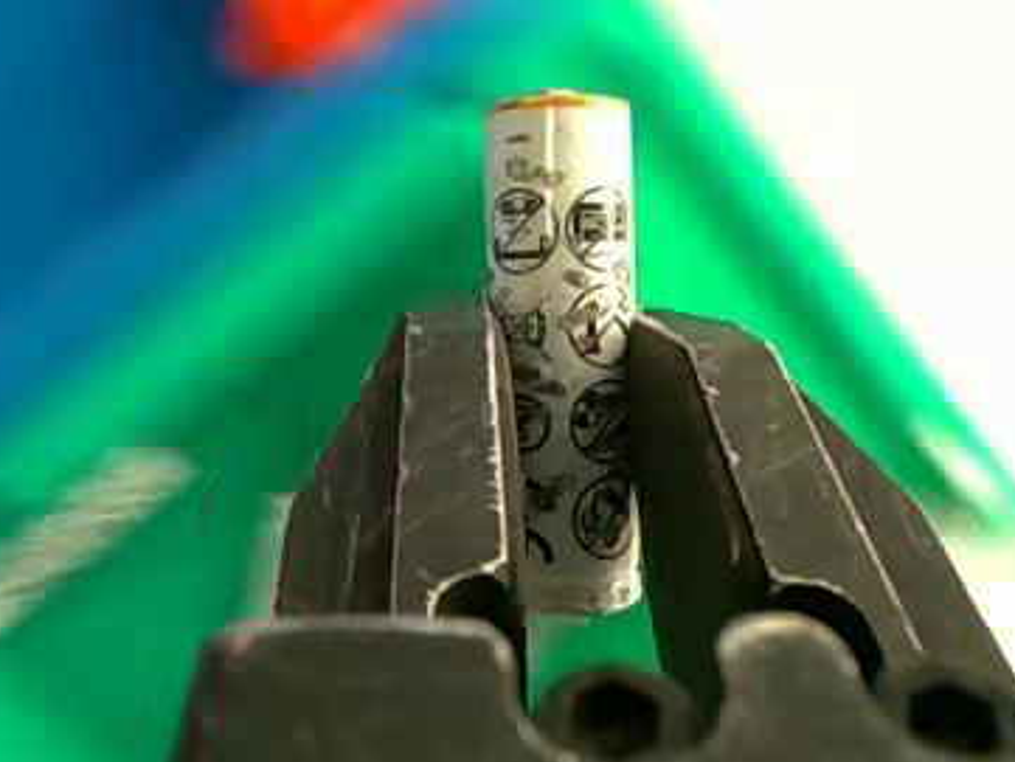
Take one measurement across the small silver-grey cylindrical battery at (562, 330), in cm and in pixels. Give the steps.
Physical size: about 4.8 cm
Edges: (556, 93), (571, 613)
Apparent size = sqrt((571 - 556)^2 + (613 - 93)^2) = 520 px
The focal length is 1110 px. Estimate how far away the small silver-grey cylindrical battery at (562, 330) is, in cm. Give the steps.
Distance = focal length * physical size / apparent size = 1110 * 4.8 / 520 = 10.2 cm
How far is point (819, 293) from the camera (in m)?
0.18
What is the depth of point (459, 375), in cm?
8.4
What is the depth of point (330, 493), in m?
0.07
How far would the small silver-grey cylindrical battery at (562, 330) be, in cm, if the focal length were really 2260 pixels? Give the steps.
Distance = focal length * physical size / apparent size = 2260 * 4.8 / 520 = 20.9 cm
